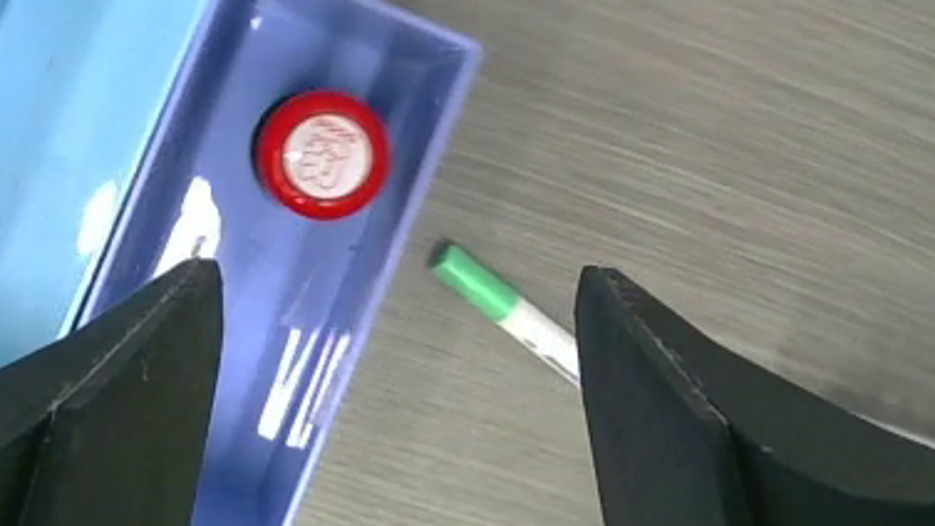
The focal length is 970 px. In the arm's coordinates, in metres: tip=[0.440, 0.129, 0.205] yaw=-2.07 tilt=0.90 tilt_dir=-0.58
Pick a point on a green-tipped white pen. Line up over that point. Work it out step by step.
Green-tipped white pen: pixel (549, 341)
Going straight down, the gripper lands at: (349, 229)
Gap right in the image ~ 0.070 m
Gap up in the image ~ -0.039 m
Image right, in the arm's axes = (cos(yaw), sin(yaw)) = (cos(-2.07), sin(-2.07)) = (-0.479, -0.878)
Image up, in the arm's axes = (-sin(yaw), cos(yaw)) = (0.878, -0.479)
Move = gap right * image right + gap up * image up = 0.070 * (-0.479, -0.878) + (-0.039) * (0.878, -0.479) = (-0.068, -0.043) m
New position = tip + move = (0.440, 0.129) + (-0.068, -0.043) = (0.372, 0.086) m
Length of the move = sqrt((-0.068)**2 + (-0.043)**2) = 0.080 m
Lined up before moving (within 0.02 m)? 0.080 >= 0.02, so no
